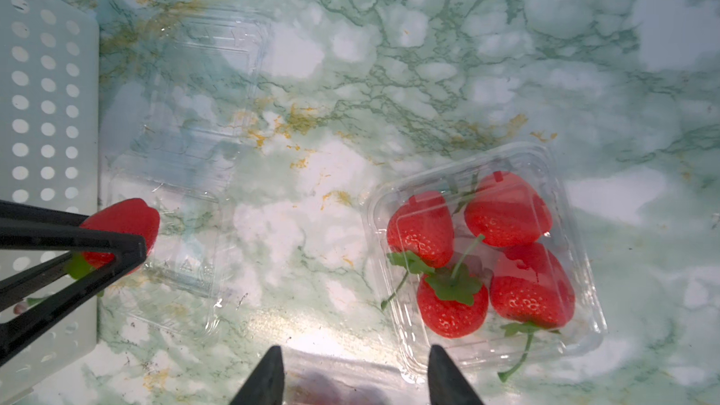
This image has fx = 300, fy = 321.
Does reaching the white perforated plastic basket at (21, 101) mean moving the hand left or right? left
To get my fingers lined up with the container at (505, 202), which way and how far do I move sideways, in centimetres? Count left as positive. -8.1
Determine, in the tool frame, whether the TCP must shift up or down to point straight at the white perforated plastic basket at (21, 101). up
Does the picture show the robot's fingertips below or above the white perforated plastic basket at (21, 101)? below
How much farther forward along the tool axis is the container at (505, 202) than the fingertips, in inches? 3.0
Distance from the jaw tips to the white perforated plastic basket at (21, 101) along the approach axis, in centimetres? 14.4
